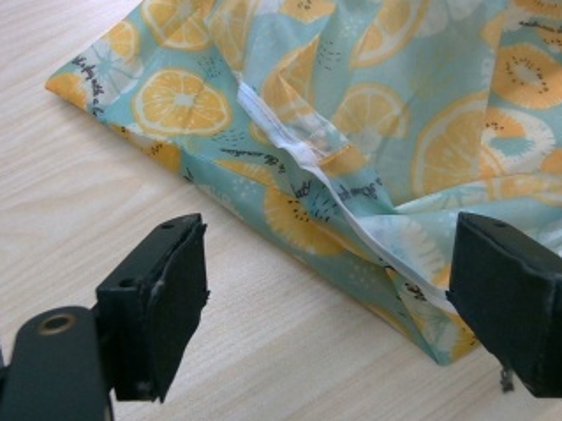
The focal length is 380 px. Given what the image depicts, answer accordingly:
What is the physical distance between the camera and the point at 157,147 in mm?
205

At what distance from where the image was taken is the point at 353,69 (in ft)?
0.505

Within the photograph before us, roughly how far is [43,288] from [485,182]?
202mm

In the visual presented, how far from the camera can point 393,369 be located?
0.158 metres

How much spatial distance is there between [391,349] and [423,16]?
0.436ft

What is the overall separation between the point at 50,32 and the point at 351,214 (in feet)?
0.819

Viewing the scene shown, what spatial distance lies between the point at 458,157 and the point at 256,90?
0.086 metres

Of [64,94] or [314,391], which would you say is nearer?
[314,391]

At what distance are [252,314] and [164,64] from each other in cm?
15.9

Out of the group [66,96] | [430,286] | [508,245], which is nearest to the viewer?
[508,245]

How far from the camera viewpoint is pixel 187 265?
0.287 feet

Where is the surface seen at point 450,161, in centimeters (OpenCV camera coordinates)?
(6.6, -1.9, 14.5)

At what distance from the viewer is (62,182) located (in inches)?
8.37

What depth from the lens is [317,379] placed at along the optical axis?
0.522ft

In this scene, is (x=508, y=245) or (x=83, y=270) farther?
(x=83, y=270)

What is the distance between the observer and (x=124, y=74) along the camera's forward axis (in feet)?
0.755

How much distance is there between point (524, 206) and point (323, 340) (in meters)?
0.096

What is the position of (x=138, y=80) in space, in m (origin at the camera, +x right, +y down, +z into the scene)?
(-0.084, -0.077, 0.230)

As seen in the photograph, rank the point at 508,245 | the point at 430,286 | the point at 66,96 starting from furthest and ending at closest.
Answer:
the point at 66,96 > the point at 430,286 > the point at 508,245

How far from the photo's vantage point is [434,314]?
14.4 centimetres

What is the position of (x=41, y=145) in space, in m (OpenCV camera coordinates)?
(-0.137, -0.037, 0.225)

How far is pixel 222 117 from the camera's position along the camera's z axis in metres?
0.218
